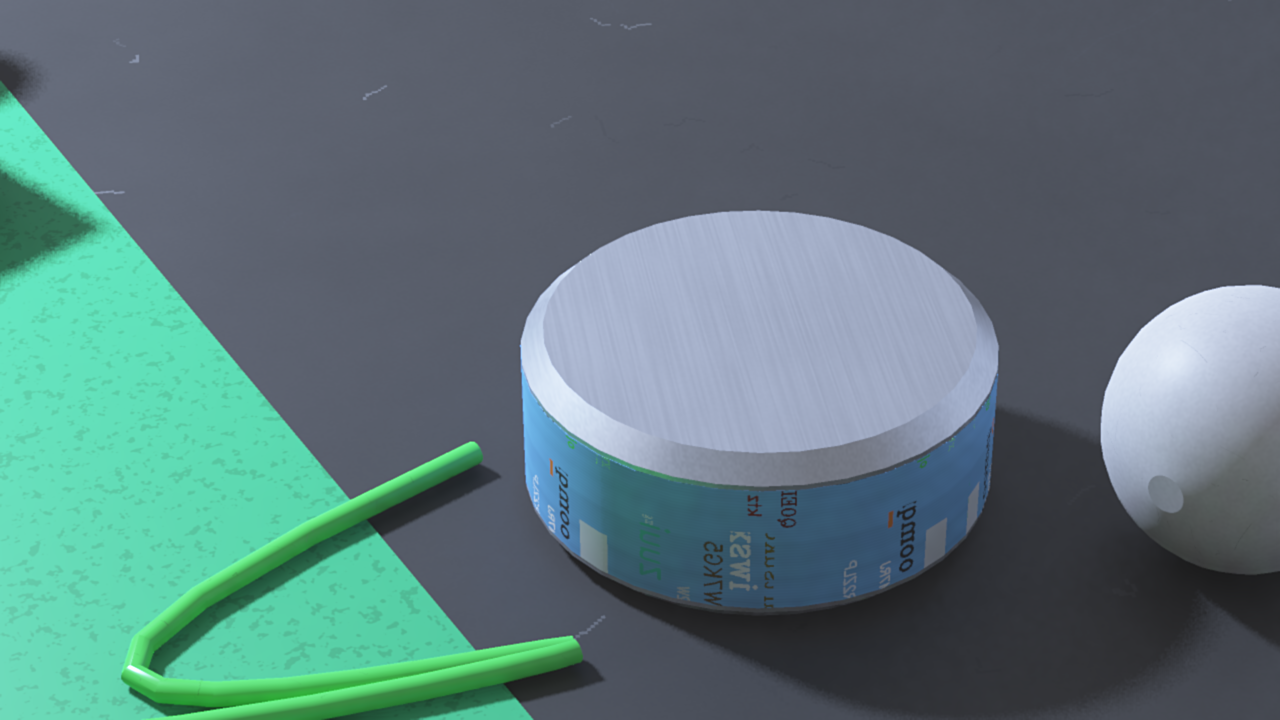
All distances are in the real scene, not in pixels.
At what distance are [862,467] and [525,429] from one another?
0.067 m

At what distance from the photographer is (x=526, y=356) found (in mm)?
519

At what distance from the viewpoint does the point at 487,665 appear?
19.34 inches

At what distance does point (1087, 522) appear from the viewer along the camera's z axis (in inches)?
20.86

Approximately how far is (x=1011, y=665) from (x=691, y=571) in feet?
0.185

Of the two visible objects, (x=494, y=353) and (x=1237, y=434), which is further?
(x=494, y=353)

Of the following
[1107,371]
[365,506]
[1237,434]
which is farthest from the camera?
[1107,371]

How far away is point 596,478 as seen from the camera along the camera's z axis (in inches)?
19.72

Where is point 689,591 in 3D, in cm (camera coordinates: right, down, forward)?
(0.8, 4.0, 50.3)

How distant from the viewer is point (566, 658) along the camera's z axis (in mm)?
495

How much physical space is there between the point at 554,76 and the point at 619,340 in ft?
0.537

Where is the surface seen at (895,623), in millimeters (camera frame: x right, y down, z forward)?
(44, 46, 507)

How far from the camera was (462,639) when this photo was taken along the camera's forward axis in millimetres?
503

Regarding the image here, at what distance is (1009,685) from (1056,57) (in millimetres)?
221

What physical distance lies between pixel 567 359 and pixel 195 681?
85 millimetres

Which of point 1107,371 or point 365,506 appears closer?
point 365,506

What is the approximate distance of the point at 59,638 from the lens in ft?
1.656

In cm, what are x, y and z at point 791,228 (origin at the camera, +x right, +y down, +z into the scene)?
(2.8, -2.5, 54.7)

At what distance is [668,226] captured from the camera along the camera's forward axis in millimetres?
548

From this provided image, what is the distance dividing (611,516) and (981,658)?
0.221 feet

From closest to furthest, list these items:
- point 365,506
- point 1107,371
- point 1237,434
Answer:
point 1237,434
point 365,506
point 1107,371

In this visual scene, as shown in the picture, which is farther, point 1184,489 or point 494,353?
point 494,353

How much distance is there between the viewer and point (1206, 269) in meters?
0.599
